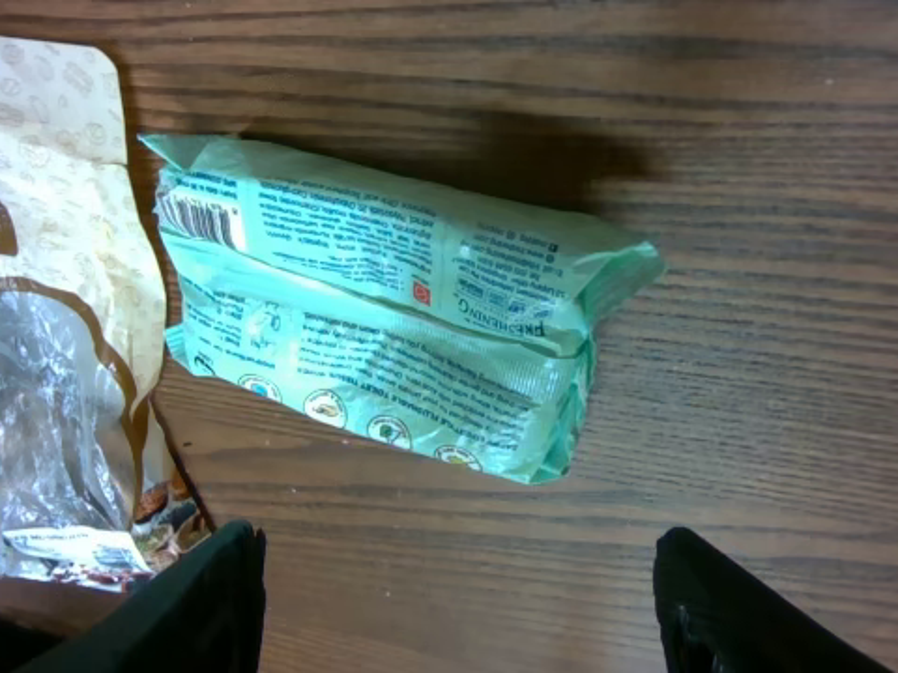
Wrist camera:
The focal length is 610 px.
Shove the barcode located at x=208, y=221 toward the teal wipes packet located at x=399, y=298: does it go left or right in this picture?
right
The arm must reach the barcode, starting from the snack pouch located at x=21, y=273; which direction across the image is that, left or right?
right
If the teal wipes packet located at x=399, y=298 were turned to face the snack pouch, would it be facing to the left or right in the photo?
left
